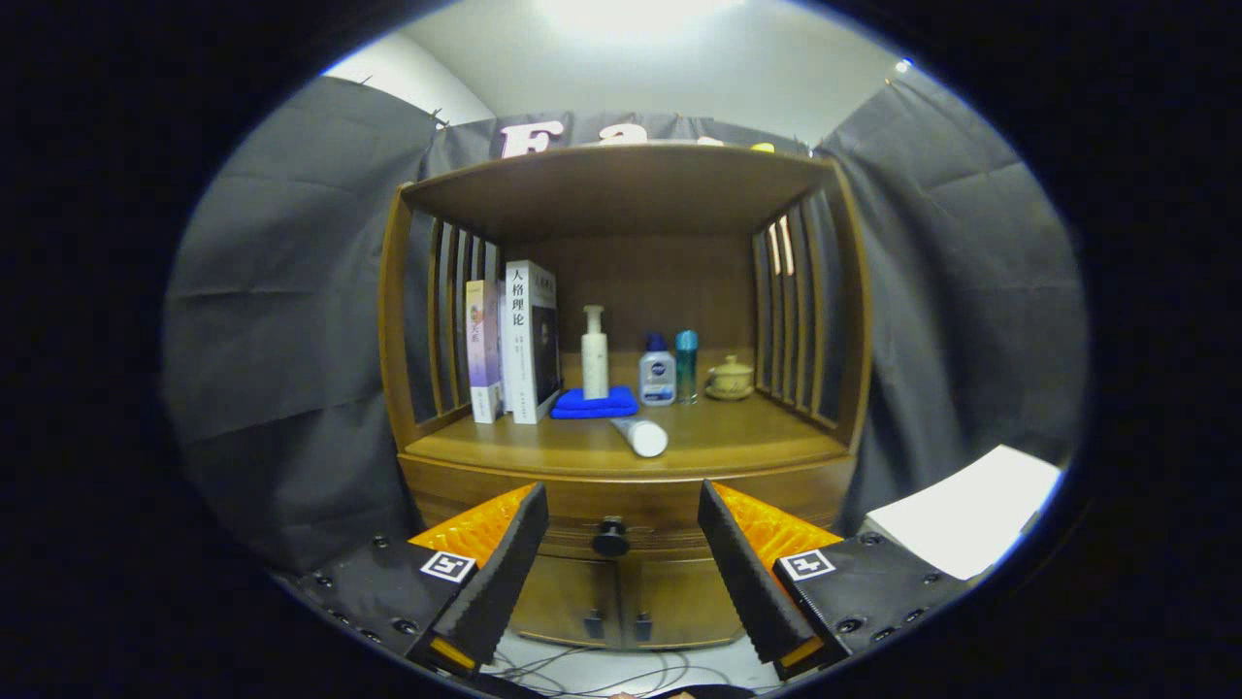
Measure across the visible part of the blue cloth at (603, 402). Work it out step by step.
Physical size ≈ 12.4 cm
Edge pixels: (554, 406), (635, 400)
Size in pixels = √((635 − 554)² + (406 − 400)²) = 81 px
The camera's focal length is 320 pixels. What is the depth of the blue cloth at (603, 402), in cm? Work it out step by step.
Distance = focal length × physical size ÷ size in pixels = 320 × 12.4 ÷ 81 = 49.0 cm
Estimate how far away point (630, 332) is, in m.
0.626
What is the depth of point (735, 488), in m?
0.278
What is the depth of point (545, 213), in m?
0.456
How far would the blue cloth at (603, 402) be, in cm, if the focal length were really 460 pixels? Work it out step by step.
Distance = focal length × physical size ÷ size in pixels = 460 × 12.4 ÷ 81 = 70.4 cm
